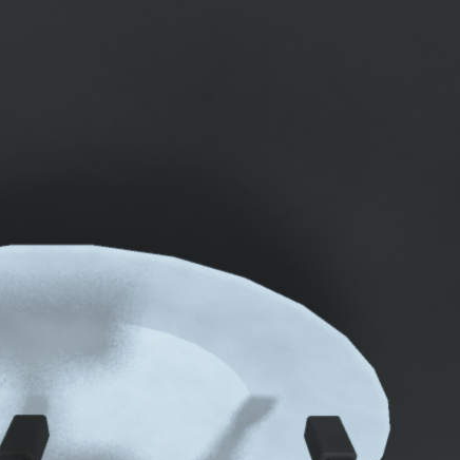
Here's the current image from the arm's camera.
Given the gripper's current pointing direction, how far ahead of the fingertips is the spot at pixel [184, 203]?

22 mm.

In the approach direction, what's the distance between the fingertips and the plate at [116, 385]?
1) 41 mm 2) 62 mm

1) 41 mm

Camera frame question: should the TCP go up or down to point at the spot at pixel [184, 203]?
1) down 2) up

2) up

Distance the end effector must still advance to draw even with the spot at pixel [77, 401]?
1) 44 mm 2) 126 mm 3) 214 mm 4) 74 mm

1) 44 mm

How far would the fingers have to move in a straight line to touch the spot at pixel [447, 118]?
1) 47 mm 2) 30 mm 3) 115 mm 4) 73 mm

3) 115 mm

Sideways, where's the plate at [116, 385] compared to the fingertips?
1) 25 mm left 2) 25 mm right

1) 25 mm left

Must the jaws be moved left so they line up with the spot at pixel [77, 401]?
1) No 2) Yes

2) Yes

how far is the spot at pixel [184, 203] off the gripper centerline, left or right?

2 mm right.

